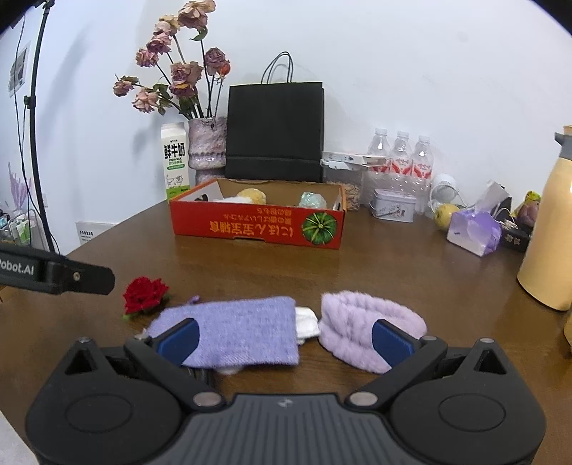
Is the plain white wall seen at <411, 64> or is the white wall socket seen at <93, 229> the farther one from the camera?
white wall socket
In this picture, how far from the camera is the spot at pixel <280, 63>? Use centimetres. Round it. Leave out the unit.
67
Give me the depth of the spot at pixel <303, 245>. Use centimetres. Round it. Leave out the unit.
46
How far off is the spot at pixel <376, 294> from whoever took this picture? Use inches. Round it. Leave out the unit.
13
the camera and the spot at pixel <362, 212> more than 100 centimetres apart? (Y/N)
N
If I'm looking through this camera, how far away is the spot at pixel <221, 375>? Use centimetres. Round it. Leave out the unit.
21
